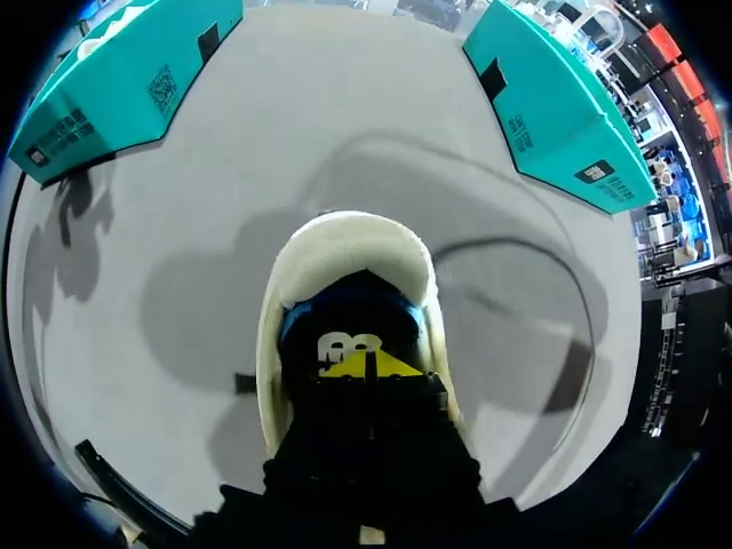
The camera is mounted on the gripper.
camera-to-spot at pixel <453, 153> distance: 220 millimetres.
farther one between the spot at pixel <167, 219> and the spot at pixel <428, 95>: The spot at pixel <428, 95>.
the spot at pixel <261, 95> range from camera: 184 millimetres.
